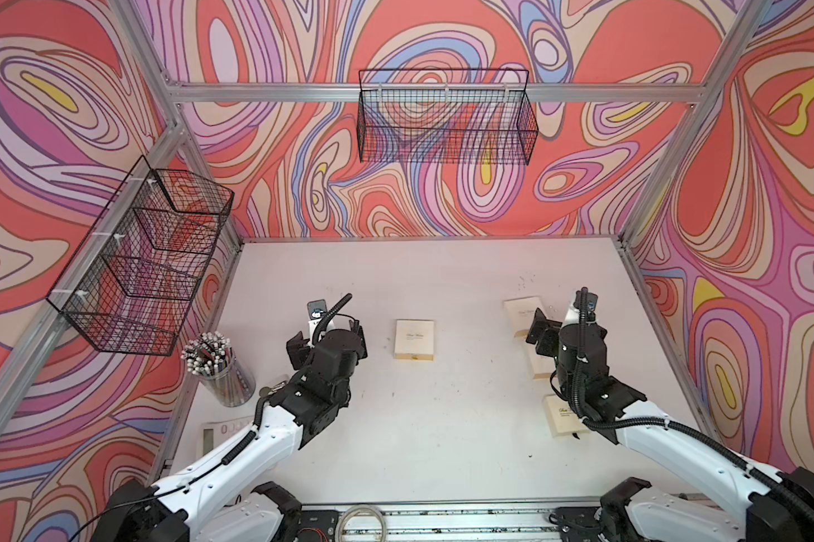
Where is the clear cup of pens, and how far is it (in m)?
(211, 356), 0.777 m
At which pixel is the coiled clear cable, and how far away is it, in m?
(360, 507), 0.757 m
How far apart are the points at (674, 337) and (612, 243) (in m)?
0.314
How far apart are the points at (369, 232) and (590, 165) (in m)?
0.643
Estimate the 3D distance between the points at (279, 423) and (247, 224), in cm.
81.6
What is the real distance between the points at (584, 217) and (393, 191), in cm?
57.5
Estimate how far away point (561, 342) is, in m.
0.638
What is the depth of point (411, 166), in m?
1.084
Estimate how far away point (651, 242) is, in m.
1.157
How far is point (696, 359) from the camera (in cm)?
98.0
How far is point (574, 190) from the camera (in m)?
1.142
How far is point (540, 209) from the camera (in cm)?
119.6
